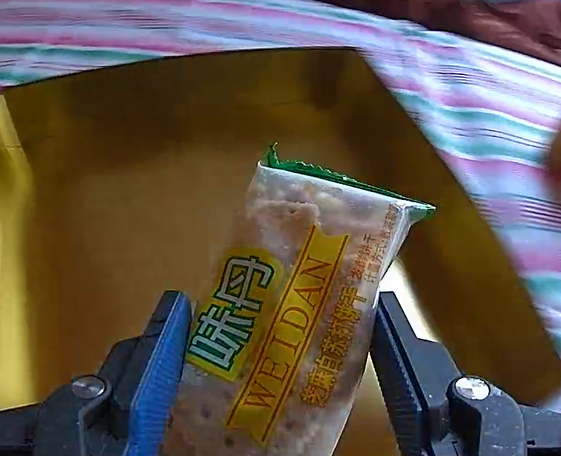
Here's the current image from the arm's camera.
measured depth of the gold-lined tin box @ (47, 242): 25 cm
closest between pixel (172, 206) and pixel (308, 418): Pixel (308, 418)
nearest to cam (pixel (78, 142)|the cracker packet @ (295, 315)): The cracker packet @ (295, 315)
viewer distance to pixel (180, 94): 31 cm
lens-to-pixel (523, 316) distance: 21 cm
far object pixel (293, 334) vs pixel (144, 110): Pixel (144, 110)
